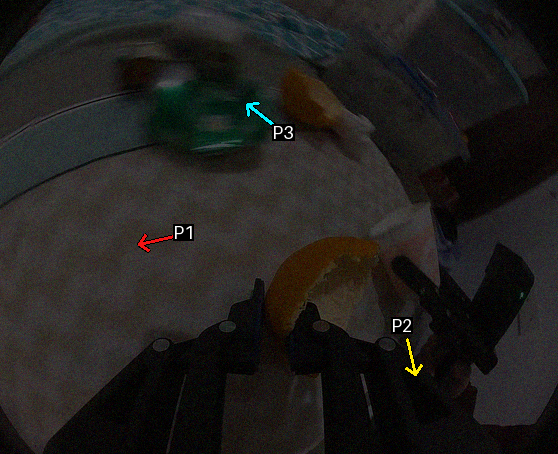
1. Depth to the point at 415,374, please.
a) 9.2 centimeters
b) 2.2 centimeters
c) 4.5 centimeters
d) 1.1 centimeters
c) 4.5 centimeters
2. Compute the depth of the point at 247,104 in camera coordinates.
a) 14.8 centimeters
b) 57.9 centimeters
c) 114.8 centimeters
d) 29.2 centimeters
a) 14.8 centimeters
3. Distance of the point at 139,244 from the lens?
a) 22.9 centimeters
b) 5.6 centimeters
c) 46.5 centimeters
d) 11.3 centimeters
d) 11.3 centimeters
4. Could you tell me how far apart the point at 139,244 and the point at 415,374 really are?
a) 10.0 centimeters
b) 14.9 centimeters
b) 14.9 centimeters
